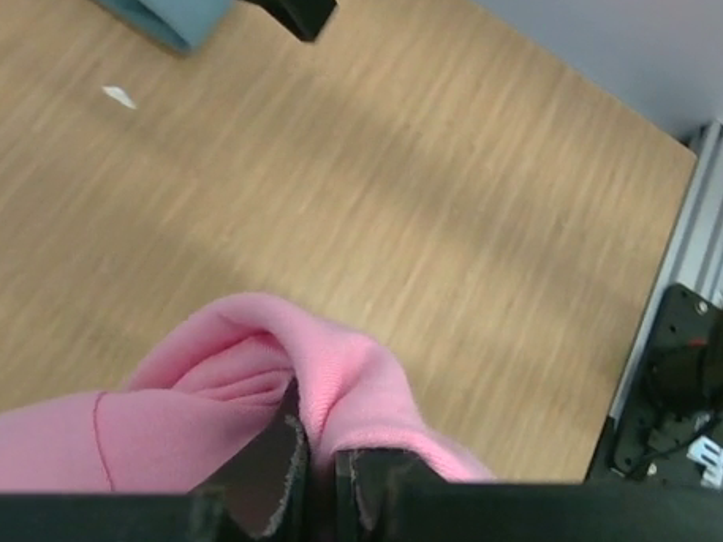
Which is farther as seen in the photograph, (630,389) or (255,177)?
(630,389)

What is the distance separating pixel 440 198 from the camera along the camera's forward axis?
0.581 m

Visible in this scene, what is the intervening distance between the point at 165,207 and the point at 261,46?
181mm

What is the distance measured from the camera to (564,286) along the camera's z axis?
1.942 feet

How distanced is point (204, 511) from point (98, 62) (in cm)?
56.3

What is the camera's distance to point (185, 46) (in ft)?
1.762

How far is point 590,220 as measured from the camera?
24.55 inches

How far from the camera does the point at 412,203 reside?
571 mm

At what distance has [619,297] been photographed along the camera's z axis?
60.7cm

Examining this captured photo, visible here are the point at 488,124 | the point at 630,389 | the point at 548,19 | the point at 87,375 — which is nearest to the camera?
the point at 87,375

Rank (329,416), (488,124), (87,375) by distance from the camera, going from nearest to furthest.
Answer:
(329,416) < (87,375) < (488,124)

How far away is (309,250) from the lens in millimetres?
529

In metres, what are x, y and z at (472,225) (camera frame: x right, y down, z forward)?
(0.102, -0.042, 0.583)

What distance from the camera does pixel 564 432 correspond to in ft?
1.794

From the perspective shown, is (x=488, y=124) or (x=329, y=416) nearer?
(x=329, y=416)

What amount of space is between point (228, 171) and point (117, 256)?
0.117 meters

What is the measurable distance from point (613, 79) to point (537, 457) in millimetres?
440

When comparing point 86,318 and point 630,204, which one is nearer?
point 86,318

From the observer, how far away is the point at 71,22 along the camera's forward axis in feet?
1.732

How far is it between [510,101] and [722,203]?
25.9 centimetres

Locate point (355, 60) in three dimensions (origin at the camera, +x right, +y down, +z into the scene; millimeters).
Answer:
(-6, -198, 598)

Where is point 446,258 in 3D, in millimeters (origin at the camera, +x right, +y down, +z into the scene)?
(77, -11, 565)

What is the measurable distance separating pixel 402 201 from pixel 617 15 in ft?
1.018
